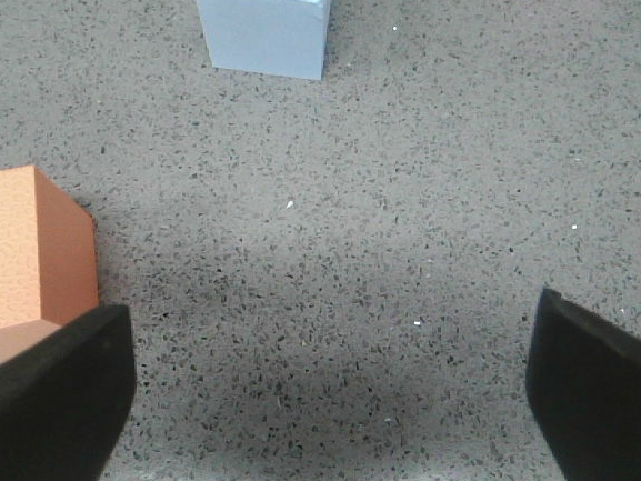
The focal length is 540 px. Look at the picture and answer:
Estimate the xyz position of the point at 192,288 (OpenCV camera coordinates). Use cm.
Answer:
(-6.0, 2.2, 25.8)

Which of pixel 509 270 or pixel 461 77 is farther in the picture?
pixel 461 77

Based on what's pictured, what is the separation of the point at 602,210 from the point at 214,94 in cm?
20.9

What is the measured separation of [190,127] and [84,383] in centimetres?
21.9

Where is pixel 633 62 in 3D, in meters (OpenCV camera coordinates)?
(0.176, -0.100, 0.301)

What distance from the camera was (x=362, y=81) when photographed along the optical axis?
0.965 feet

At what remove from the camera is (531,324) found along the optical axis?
0.255m

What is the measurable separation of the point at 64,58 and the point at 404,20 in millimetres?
189

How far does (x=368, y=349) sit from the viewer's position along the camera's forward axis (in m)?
0.251

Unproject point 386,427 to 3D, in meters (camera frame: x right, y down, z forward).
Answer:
(0.028, 0.081, 0.241)

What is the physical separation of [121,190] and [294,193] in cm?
8.6

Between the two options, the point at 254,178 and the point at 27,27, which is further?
the point at 27,27

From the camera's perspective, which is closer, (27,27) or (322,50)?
(322,50)

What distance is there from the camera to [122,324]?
0.307 ft

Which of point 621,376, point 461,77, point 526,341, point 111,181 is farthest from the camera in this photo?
point 461,77

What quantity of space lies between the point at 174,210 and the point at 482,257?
0.153 m

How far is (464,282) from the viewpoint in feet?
0.857

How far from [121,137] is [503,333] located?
21.2 centimetres

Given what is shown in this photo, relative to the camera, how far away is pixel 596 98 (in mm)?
293

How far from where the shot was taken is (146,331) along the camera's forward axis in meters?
0.252

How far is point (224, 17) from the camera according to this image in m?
0.254

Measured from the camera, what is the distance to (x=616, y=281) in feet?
0.862

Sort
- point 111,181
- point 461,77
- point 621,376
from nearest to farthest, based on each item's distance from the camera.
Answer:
1. point 621,376
2. point 111,181
3. point 461,77
